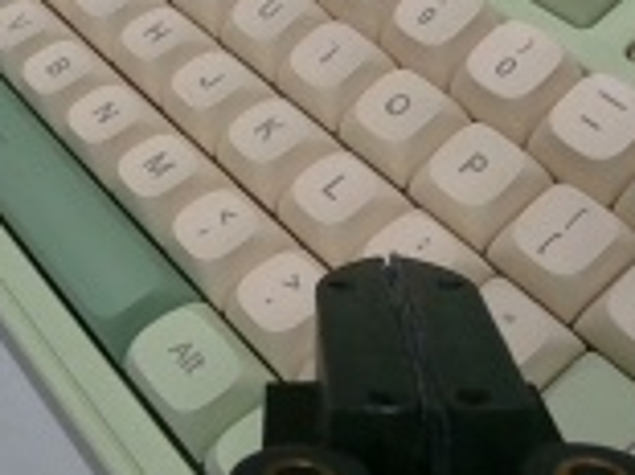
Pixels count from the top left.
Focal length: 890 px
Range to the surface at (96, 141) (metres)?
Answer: Estimated at 0.169 m.
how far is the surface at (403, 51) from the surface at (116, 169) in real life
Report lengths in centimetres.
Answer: My estimate is 5.7 cm.
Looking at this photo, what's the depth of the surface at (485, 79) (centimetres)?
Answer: Its depth is about 15.5 cm.
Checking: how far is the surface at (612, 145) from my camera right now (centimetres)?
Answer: The camera is 14.2 cm from the surface at (612, 145).
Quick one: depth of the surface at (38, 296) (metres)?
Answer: I'd estimate 0.158 m.
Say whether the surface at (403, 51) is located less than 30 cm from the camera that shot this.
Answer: Yes
